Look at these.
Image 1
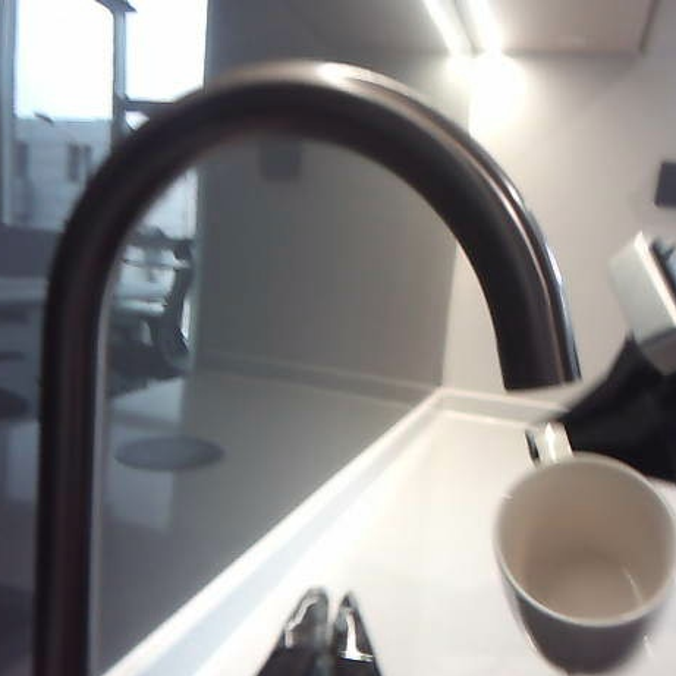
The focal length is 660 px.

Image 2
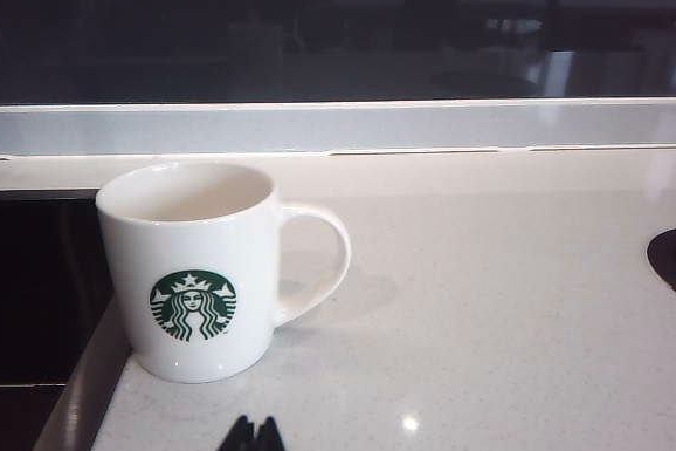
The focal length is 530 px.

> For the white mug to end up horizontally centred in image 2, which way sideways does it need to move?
right
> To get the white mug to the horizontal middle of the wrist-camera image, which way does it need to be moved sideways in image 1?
left
